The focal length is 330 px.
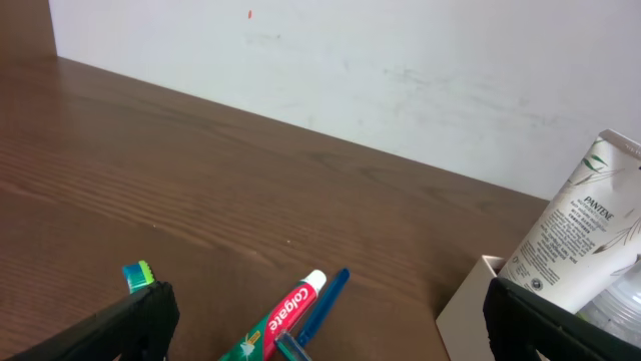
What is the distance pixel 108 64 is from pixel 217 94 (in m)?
0.215

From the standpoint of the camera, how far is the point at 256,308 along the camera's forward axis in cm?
27.9

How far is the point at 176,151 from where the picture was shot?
448 mm

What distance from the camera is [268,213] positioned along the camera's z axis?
0.391 metres

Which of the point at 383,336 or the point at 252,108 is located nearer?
the point at 383,336

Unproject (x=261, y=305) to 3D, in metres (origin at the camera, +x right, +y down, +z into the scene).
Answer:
(-0.053, 0.108, 0.283)

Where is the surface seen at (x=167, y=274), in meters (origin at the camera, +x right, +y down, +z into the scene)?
(-0.136, 0.081, 0.284)

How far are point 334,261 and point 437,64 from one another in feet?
1.249

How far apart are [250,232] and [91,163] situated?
8.32 inches

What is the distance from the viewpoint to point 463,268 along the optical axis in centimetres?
39.7

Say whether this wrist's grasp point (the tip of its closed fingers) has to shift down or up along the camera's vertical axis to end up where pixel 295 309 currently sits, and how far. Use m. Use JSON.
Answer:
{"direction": "down", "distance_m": 0.071}

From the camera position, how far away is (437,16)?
19.76 inches

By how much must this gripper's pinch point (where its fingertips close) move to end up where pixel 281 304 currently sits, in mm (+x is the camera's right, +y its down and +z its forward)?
(-32, 66, 169)

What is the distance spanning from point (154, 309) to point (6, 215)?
0.320m

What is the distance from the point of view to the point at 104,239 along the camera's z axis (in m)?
0.299

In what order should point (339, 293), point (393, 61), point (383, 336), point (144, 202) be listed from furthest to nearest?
1. point (393, 61)
2. point (144, 202)
3. point (339, 293)
4. point (383, 336)

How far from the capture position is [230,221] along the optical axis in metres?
0.362

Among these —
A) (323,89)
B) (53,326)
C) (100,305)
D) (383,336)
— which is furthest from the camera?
(323,89)

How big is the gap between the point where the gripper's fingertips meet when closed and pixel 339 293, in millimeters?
225

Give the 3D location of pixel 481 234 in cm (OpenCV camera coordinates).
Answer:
(23.0, 7.6, 47.2)

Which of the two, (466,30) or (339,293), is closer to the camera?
(339,293)

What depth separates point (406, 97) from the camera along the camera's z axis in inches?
22.52

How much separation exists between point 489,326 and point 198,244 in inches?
11.29

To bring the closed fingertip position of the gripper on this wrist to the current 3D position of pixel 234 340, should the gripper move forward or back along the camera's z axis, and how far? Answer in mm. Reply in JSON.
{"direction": "forward", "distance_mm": 156}

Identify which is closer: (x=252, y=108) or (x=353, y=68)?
(x=353, y=68)

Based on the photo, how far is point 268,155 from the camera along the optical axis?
0.504 metres

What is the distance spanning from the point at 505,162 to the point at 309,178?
1.271 ft
